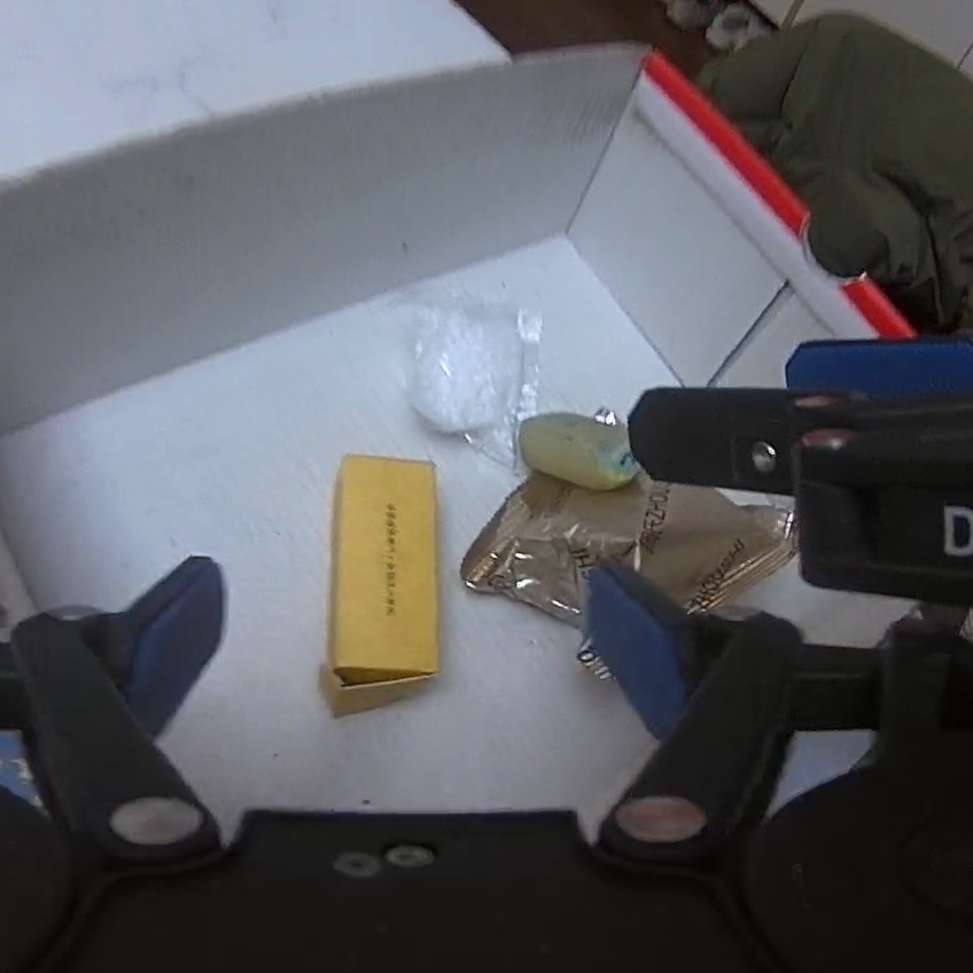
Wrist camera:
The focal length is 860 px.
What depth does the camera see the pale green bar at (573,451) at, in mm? About 288 millimetres.
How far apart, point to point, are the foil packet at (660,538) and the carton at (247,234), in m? Best guess: 0.163 metres.
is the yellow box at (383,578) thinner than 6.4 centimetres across yes
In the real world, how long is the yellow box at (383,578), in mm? Roughly 71 millimetres.
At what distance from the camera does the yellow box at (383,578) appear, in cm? The camera is 24.7 centimetres from the yellow box at (383,578).
